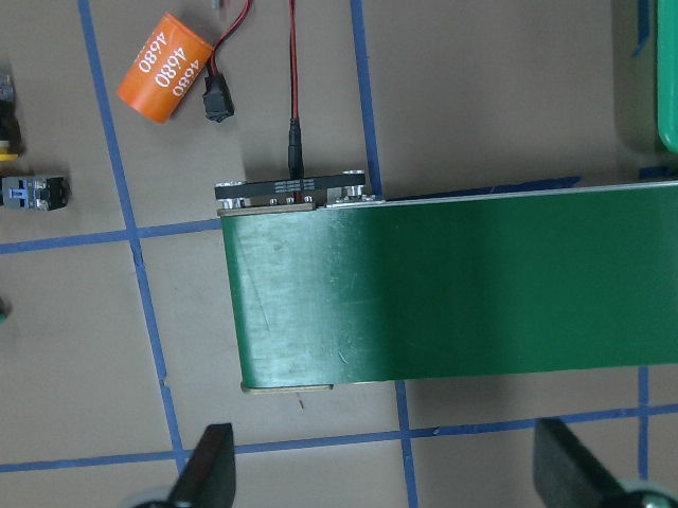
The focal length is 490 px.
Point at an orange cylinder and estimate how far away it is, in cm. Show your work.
Pixel: (171, 60)
Endpoints: (137, 110), (190, 31)
Span in the image = sqrt((190 - 137)^2 + (110 - 31)^2) = 95 px
Actual span ≈ 7.9 cm
Depth = focal length * actual span / span in the image = 490 * 7.9 / 95 = 40.7 cm
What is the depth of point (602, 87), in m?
0.435
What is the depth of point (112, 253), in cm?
48.3
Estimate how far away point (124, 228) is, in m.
0.478
